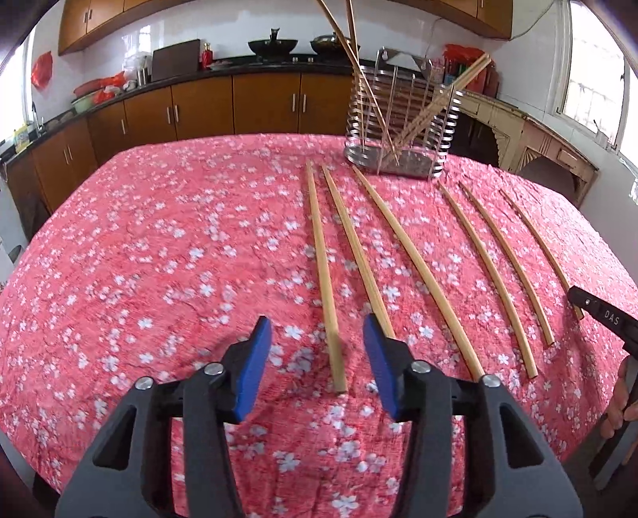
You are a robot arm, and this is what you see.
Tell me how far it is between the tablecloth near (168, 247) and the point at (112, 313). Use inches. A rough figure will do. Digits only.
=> 3
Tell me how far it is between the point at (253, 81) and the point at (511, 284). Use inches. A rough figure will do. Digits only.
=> 55
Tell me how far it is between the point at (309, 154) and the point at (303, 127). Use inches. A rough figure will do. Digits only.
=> 45
